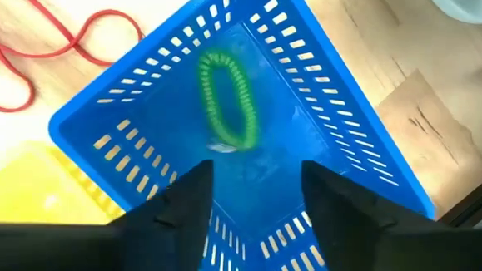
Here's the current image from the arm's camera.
Query: Please state the horizontal and vertical adjustment that aligns the gripper's axis with the yellow basket at (41, 190). Use a full sentence.
Result: For the TCP to aim directly at the yellow basket at (41, 190), the required in-plane correction is 101 mm to the left and 18 mm down.
Query: Is the gripper currently to the right of the blue basket at (131, 130), so that it must move left? (Y/N)
Result: Y
Query: What forward advance puts the fingertips level with the blue basket at (131, 130)? Use a full sentence.
Result: Depth-wise, along the approach, the blue basket at (131, 130) lies in front of the fingers by 47 mm.
Query: Report the distance the yellow basket at (41, 190) lies ahead of the fingertips along the gripper's heading. Use a full sentence.
Result: To be level with the yellow basket at (41, 190), the gripper must still advance 11 mm.
